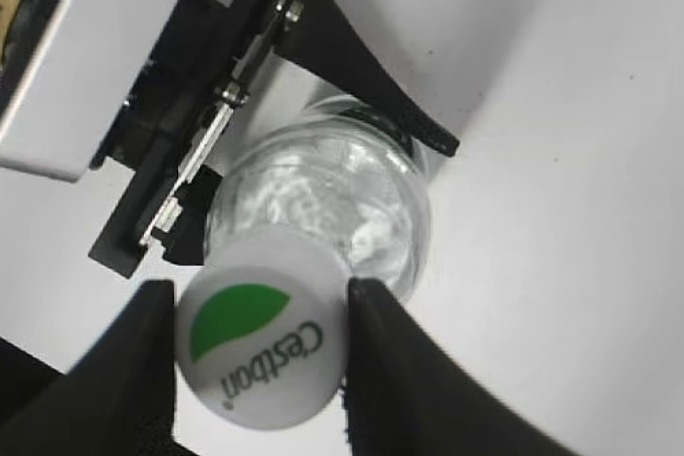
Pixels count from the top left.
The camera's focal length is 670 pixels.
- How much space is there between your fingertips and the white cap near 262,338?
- 1.4 centimeters
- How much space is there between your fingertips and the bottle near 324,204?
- 3.7 centimeters
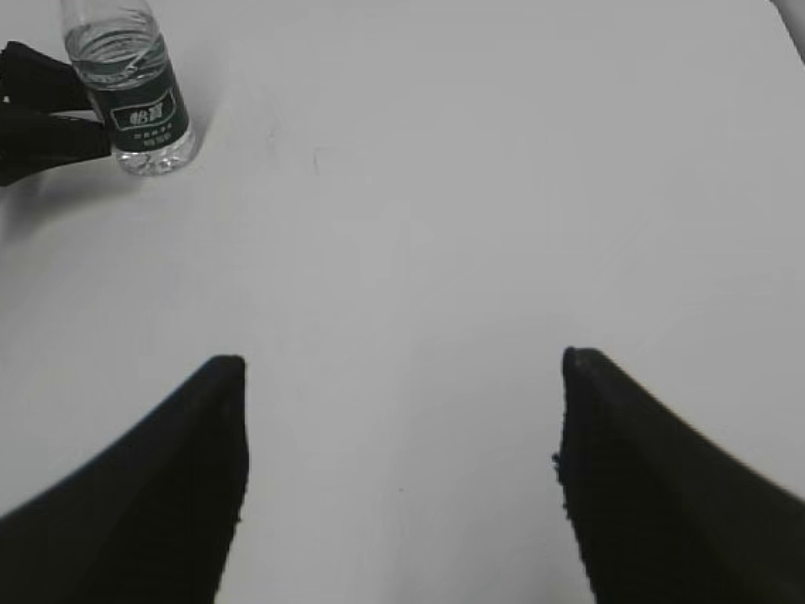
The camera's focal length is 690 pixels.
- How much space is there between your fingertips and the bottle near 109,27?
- 38.3 centimeters
